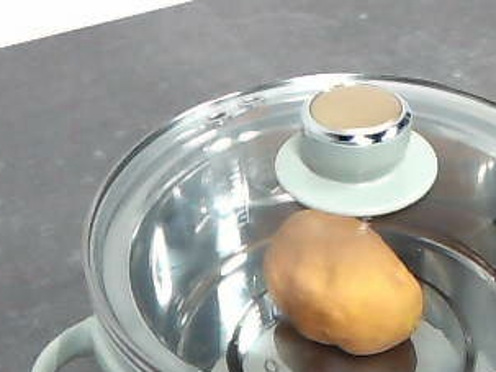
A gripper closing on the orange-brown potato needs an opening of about 0.09 m.
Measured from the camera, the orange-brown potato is 0.37 m away.
